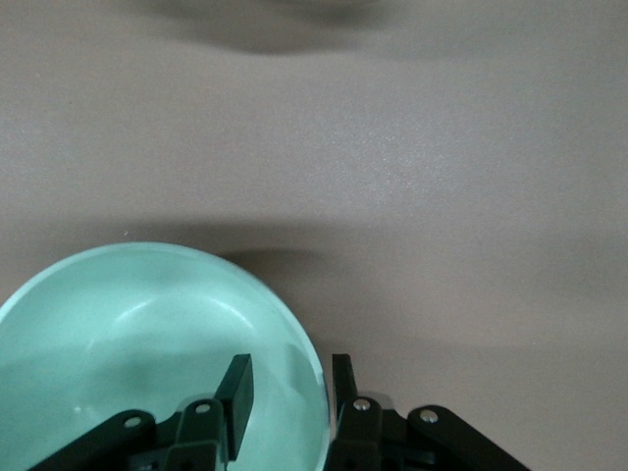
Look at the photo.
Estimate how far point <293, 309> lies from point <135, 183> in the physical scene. Roughly 9.6 cm.
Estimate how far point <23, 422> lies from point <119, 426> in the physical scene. Roughly 7.8 cm.
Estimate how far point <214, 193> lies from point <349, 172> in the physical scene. Roughly 6.4 cm.
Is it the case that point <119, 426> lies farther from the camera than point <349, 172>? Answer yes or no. No.
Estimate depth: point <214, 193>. Roughly 17.8 cm.
